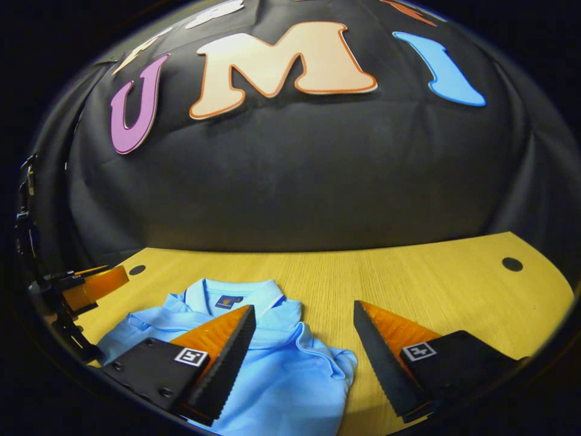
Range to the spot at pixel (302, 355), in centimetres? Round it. ~15 cm
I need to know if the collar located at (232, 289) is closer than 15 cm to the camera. No
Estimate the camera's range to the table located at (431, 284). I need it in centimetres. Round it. ~22 cm
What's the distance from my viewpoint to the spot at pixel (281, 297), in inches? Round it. ~10 in
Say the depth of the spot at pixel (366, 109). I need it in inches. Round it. ~11 in
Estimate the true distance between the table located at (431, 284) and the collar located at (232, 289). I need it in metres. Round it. ~0.31 m
